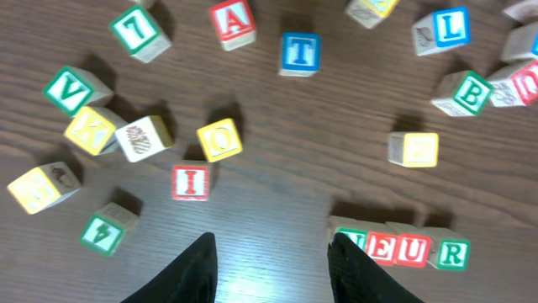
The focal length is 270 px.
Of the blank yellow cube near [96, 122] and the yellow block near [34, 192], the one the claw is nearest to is the blank yellow cube.
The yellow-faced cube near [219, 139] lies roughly one hundred forty-six millimetres from the fingertips.
